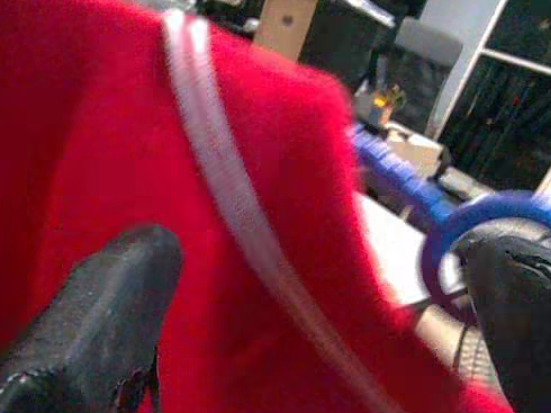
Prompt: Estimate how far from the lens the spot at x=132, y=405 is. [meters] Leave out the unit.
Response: 0.074

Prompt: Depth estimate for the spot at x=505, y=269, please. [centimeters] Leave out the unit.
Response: 8.3

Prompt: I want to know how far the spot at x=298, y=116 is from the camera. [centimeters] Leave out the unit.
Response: 11.8

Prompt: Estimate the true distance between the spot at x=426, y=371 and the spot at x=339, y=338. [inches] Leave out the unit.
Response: 0.9

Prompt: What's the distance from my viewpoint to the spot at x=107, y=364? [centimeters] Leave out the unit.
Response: 6.5

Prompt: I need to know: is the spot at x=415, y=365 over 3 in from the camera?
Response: yep

